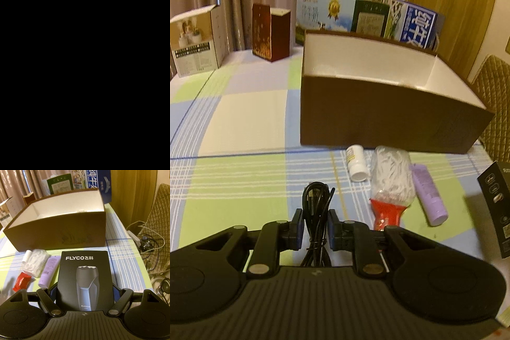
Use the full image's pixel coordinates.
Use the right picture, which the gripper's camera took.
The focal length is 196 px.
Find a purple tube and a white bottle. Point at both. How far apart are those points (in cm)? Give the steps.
Purple tube: at (429, 193), depth ~ 23.7 cm
White bottle: at (357, 164), depth ~ 25.9 cm
Offset in the image plane ~ 10.9 cm
Depth offset = 25.9 - 23.7 = 2.2 cm
Total distance = sqrt(offset in the image plane**2 + depth offset**2) = sqrt(10.9**2 + 2.2**2) = 11.1 cm
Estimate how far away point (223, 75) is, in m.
0.431
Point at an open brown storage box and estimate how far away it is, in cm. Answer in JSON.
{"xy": [387, 118], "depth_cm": 25.3}
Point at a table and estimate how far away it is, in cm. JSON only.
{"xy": [222, 131], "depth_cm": 31.1}
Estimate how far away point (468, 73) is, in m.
0.689
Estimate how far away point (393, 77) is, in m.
0.443
